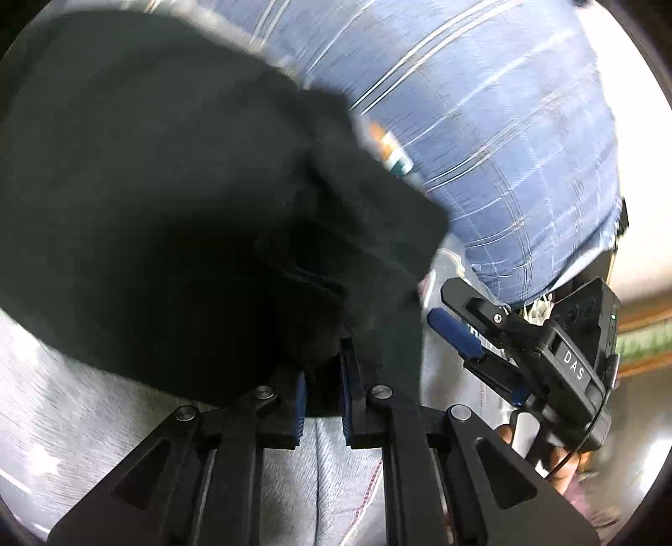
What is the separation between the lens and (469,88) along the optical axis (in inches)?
8.24

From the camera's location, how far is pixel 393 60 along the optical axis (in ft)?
0.659

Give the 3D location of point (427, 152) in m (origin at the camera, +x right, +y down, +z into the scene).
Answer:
(0.130, -0.158, 0.288)

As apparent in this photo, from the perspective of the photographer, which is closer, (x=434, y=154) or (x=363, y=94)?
(x=363, y=94)

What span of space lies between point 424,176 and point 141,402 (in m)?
0.373

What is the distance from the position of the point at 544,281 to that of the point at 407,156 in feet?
1.570

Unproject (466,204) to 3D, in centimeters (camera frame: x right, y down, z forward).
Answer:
(21.2, -10.6, 34.0)

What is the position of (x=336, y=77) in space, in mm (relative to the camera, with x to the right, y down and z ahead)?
(12, -219, 227)

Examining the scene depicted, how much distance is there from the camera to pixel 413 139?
0.278 meters

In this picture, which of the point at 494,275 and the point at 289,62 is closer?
the point at 289,62

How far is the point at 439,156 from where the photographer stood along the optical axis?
289mm

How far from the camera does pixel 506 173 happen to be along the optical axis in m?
0.285

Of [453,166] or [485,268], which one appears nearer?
[453,166]

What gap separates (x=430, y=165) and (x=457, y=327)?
21.4cm

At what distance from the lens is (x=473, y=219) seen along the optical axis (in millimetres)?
359

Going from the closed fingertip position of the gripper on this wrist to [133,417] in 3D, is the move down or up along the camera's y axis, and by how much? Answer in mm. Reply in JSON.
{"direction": "down", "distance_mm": 24}

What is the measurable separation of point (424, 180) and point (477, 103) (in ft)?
0.442

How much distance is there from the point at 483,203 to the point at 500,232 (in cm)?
7.7

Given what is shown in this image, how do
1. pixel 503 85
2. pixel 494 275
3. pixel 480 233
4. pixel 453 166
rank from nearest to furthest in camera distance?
pixel 503 85, pixel 453 166, pixel 480 233, pixel 494 275

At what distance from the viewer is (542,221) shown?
33.2 cm

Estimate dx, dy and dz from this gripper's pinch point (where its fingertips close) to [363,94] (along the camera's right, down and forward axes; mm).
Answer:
(42, -239, 109)

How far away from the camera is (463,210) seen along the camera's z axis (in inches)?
13.80

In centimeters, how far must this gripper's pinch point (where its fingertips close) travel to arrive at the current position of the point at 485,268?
44.7

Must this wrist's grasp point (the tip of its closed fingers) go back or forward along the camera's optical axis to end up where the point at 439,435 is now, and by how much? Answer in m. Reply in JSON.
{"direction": "back", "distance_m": 0.070}

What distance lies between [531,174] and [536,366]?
30.8cm

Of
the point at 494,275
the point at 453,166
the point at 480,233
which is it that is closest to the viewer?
the point at 453,166

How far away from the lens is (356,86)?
0.766ft
